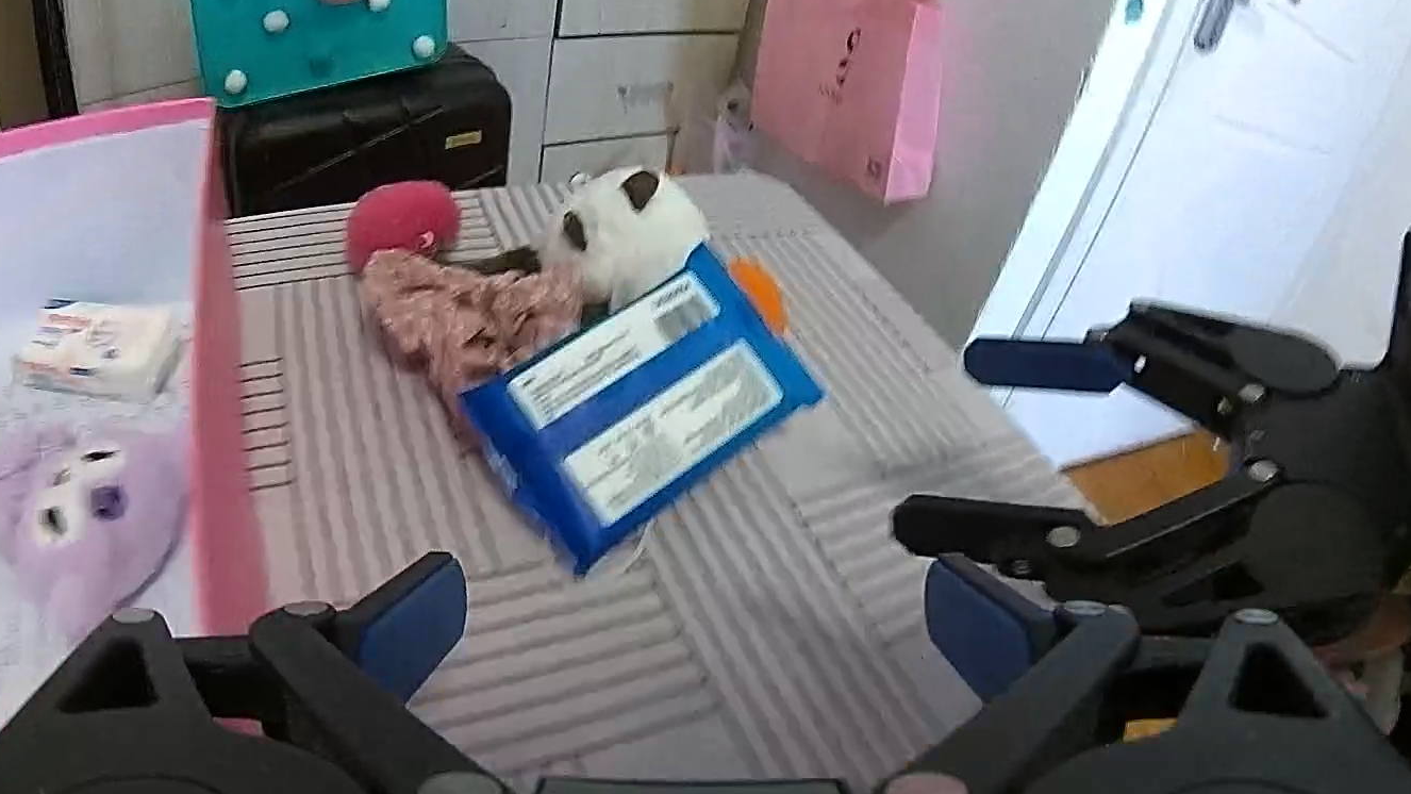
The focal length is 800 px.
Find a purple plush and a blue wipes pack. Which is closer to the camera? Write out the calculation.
Purple plush: pixel (83, 517), depth ≈ 20.8 cm
Blue wipes pack: pixel (620, 416), depth ≈ 30.7 cm
Compare the depths: 20.8 < 30.7
Closer to the camera: purple plush
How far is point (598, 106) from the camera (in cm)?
124.6
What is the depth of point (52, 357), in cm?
27.2
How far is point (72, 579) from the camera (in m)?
0.197
